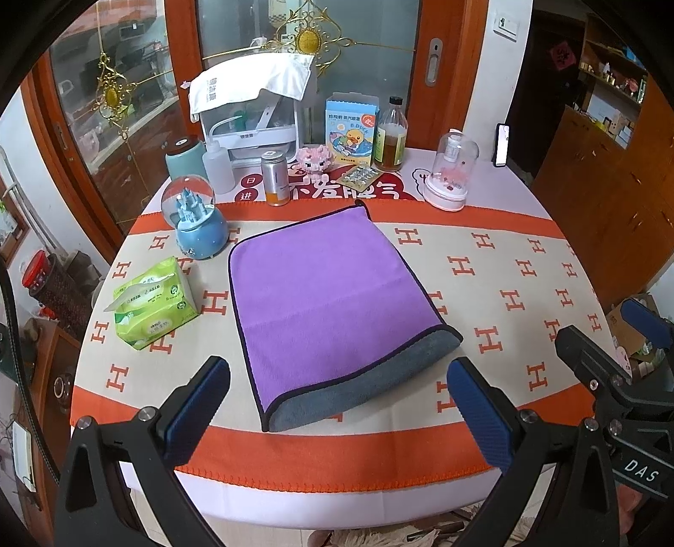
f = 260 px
From the viewpoint, the duck box at x=350, y=127 is farther than the blue snow globe at x=197, y=218 by approximately 17.5 cm.
The range from the camera to point x=253, y=94 is 45.0 cm.
As far as I can tell, the can at x=274, y=178 is 48.7 cm from the camera.
The estimated distance from the can at x=274, y=178 to the blue snow globe at x=197, y=218 is 17.4 cm.
From the viewpoint of this photo, the purple towel at x=328, y=290 is 40.6 cm away.
Measured from the camera, the green tissue pack at x=150, y=303 is 31.3 cm away.
